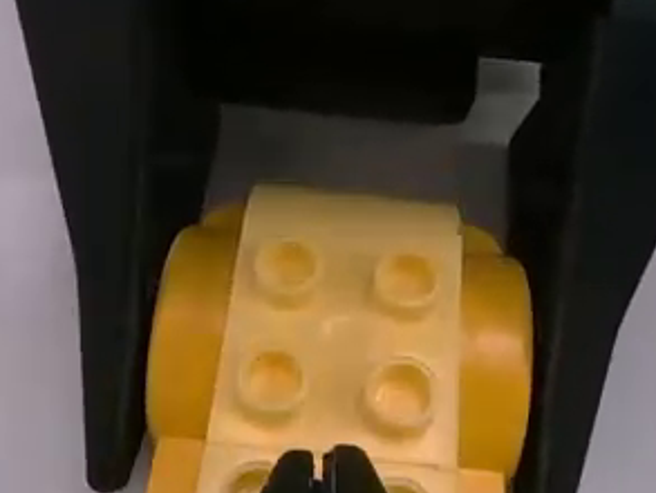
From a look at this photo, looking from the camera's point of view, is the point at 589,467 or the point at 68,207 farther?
the point at 589,467

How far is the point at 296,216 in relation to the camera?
128 mm

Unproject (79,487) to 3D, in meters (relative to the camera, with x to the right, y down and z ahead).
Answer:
(-0.041, 0.039, 0.145)

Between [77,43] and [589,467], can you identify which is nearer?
[77,43]

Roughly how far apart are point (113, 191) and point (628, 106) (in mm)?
68

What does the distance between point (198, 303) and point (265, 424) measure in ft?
0.07

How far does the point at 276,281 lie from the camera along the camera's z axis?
0.12m

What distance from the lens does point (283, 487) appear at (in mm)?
83

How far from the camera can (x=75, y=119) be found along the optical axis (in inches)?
4.57

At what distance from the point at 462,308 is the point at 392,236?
0.01 meters

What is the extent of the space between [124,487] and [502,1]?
90mm

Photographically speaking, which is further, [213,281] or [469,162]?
[469,162]

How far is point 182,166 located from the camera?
14.2 centimetres

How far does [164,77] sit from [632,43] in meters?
0.06

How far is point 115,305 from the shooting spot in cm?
12.3

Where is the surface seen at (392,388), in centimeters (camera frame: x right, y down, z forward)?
(0.8, 1.8, 11.6)

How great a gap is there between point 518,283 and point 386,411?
0.03m

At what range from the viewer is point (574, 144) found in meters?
0.11

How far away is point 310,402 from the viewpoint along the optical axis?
11.5cm

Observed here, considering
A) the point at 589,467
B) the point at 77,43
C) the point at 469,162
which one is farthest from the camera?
the point at 469,162

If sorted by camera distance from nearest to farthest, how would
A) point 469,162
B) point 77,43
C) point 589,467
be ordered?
point 77,43 < point 589,467 < point 469,162

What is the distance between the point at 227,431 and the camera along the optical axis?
0.11 meters

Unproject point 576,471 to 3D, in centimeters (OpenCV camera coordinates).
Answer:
(3.5, 3.2, 12.7)
